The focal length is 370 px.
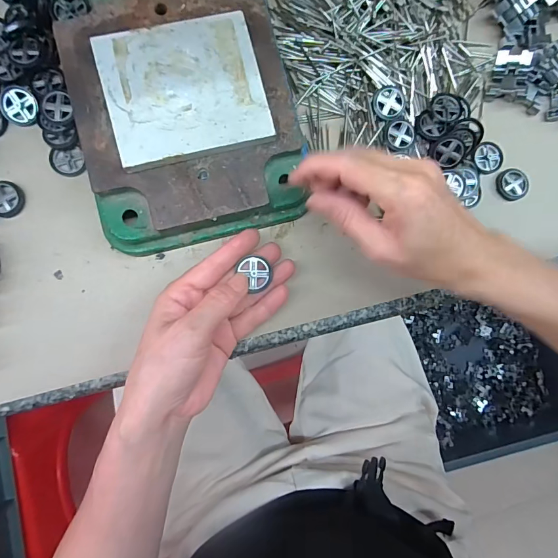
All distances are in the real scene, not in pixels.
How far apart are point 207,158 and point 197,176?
1.5 centimetres

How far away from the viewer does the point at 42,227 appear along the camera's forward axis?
0.291 metres

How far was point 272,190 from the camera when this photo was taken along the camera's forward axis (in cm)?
28.2

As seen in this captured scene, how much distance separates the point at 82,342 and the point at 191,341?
117 millimetres

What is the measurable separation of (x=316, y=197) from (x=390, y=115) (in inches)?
5.25

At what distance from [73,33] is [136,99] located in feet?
0.230

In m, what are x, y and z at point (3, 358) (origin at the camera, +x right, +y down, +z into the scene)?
(-0.211, 0.060, 0.286)

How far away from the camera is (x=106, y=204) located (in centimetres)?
27.1

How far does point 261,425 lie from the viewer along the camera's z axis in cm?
50.8

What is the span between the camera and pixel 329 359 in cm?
53.0

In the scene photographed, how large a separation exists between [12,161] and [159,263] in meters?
0.139

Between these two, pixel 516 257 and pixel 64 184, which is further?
pixel 64 184

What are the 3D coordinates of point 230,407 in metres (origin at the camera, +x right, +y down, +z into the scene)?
(-0.060, 0.159, 0.465)

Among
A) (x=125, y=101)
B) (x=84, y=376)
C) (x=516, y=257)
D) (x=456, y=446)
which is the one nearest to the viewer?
(x=516, y=257)

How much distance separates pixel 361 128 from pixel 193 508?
0.412m

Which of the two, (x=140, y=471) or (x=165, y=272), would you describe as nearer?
(x=140, y=471)

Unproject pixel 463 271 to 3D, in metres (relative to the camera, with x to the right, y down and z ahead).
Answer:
(0.112, -0.005, 0.225)

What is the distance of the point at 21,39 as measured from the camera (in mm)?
281

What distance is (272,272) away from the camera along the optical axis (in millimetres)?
278

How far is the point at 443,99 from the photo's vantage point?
0.313 metres

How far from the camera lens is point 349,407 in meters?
0.479

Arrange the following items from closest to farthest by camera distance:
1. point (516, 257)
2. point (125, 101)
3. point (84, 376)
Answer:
point (516, 257) < point (125, 101) < point (84, 376)

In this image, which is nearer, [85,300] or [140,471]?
[140,471]
